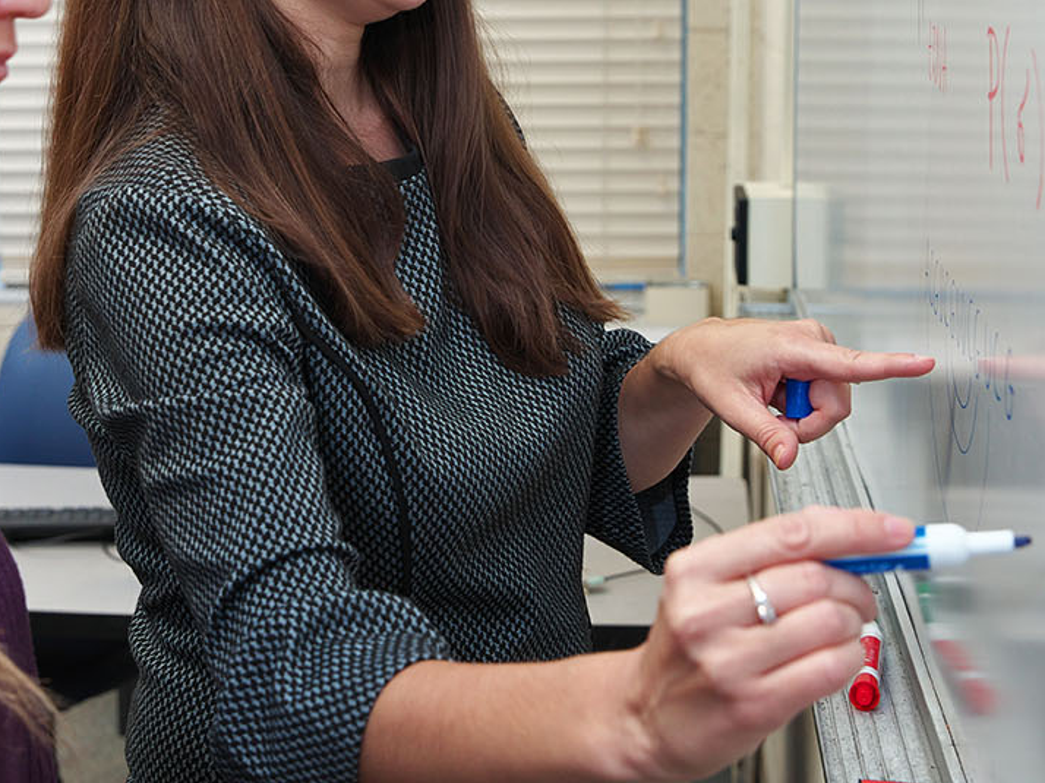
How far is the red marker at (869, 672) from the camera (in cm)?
124.4
